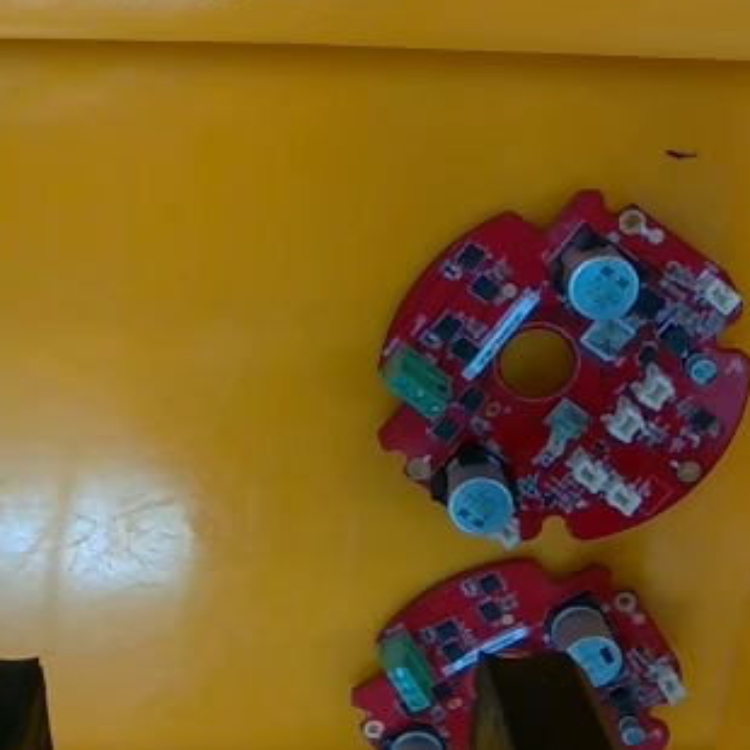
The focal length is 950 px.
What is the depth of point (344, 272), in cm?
24.0
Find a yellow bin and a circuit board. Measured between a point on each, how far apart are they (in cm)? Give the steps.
Yellow bin: at (97, 6), depth: about 15.4 cm
Circuit board: at (647, 397), depth: about 24.0 cm
Difference across the image: about 14.6 cm
Depth difference = 24.0 - 15.4 = 8.6 cm
Distance = sqrt(difference across the image^2 + depth difference^2) = sqrt(14.6^2 + 8.6^2) = 16.9 cm
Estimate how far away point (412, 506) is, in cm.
26.5
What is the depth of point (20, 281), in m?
0.240
